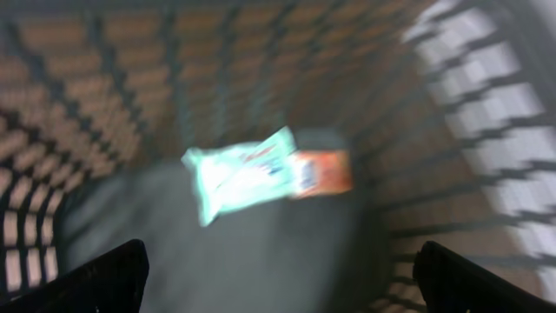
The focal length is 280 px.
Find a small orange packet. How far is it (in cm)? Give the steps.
Pixel: (319, 166)
Edge pixels: (319, 151), (323, 194)
Apparent size = √((323 - 319)² + (194 - 151)²) = 43 px
Physical size ≈ 5.2 cm
Depth = focal length · physical size / apparent size = 280 · 5.2 / 43 = 33.9 cm
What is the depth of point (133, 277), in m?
0.090
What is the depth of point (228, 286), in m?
0.301
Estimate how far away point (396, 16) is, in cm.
21.7
